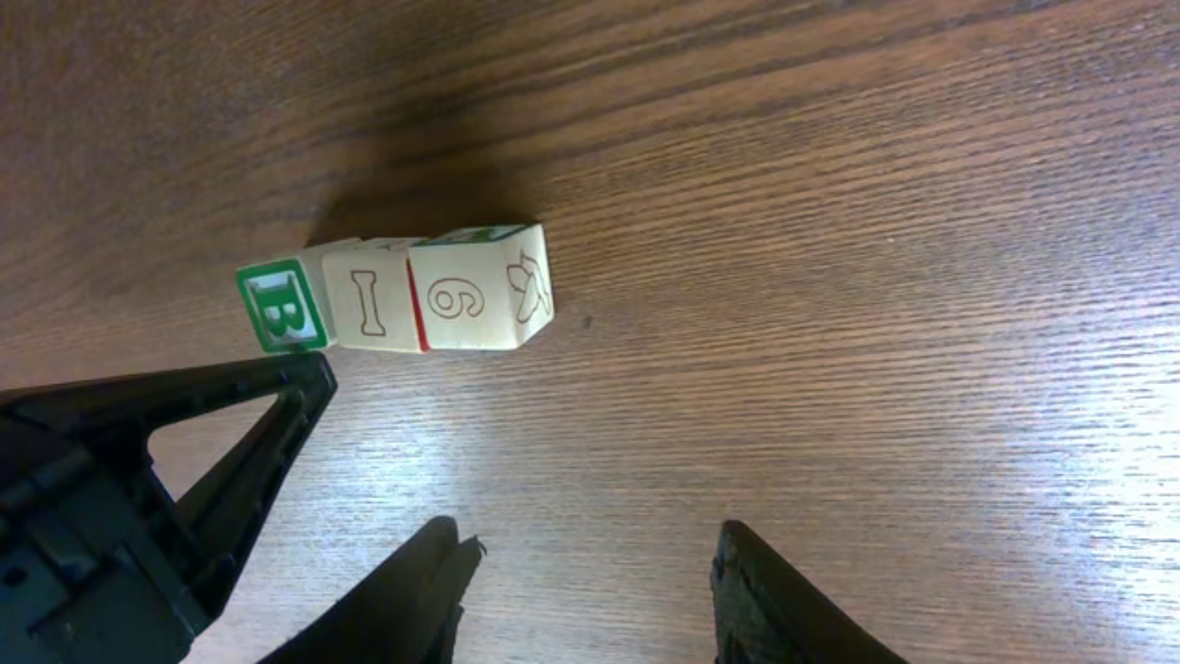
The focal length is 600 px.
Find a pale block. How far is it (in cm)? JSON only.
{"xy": [482, 266], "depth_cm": 15.9}
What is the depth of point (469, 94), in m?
0.18
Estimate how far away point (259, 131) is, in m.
0.21
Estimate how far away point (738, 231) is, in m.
0.16
